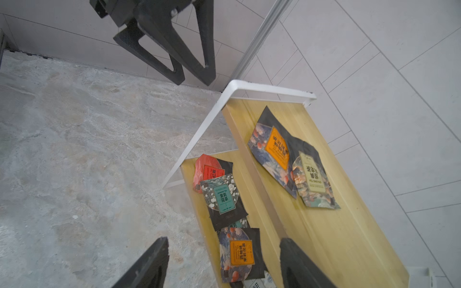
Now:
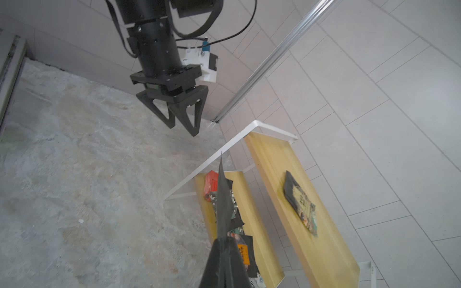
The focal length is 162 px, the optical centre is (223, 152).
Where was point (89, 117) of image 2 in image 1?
[77, 105]
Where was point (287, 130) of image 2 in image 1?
[310, 89]
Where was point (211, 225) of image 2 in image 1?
[205, 219]
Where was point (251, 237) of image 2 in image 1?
[257, 229]
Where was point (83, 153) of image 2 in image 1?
[73, 145]
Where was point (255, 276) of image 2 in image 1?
[261, 276]
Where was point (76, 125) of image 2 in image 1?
[63, 116]
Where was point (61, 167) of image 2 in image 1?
[50, 163]
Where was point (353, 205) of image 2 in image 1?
[403, 182]
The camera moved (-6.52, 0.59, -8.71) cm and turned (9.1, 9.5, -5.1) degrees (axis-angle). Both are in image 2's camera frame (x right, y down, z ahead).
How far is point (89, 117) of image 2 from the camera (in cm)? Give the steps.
Match in image 1: (77, 105)
Lens distortion: small
With the camera's turn undone = (77, 105) rotated by (-9.1, -9.5, 5.1) degrees = (32, 110)
Parallax in x = 32 - 89 = -57 px
Pixels from centre = 32 - 223 = -191 px
Depth = (focal length * move right - pixels from centre * move ahead) / parallax = (162 * (-6.52) - (-191) * (-8.71)) / (-57) = (-1056.24 - 1663.61) / (-57) = -2719.85 / (-57) = 47.7 cm
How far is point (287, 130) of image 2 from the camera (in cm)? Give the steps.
Match in image 1: (310, 89)
Lens distortion: small
With the camera's turn undone = (310, 89) rotated by (-9.1, -9.5, 5.1) degrees = (279, 126)
Parallax in x = 279 - 287 = -8 px, too small to triangulate
Depth by eye ~ 67.1 cm
